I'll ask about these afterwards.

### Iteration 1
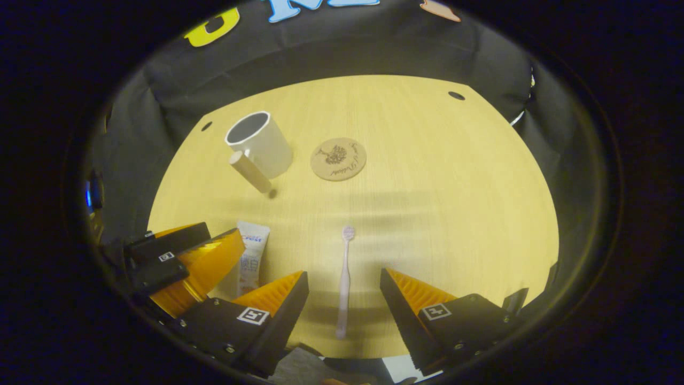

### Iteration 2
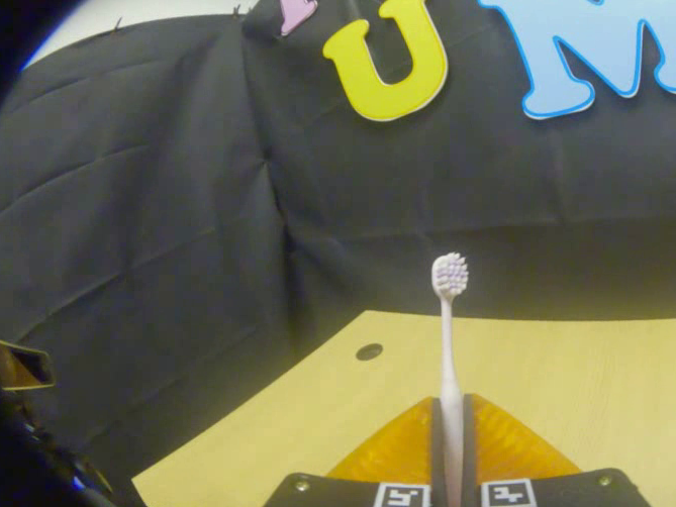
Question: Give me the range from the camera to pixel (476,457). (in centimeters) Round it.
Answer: Approx. 8 centimetres

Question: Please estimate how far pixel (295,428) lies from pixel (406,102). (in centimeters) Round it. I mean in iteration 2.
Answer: Approx. 63 centimetres

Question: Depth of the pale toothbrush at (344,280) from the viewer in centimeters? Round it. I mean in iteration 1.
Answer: Approx. 19 centimetres

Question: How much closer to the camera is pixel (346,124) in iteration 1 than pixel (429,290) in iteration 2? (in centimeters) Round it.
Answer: 32 centimetres

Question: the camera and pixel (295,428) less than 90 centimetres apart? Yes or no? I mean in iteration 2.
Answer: Yes

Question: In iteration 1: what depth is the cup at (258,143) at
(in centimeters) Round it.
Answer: Approx. 20 centimetres

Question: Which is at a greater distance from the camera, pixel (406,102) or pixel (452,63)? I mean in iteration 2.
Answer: Pixel (406,102)

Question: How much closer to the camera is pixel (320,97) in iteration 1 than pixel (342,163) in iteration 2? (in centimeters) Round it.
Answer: 32 centimetres

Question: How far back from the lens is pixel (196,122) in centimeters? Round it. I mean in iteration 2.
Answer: Approx. 80 centimetres

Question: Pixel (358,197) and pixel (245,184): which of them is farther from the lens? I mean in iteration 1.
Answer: Pixel (245,184)

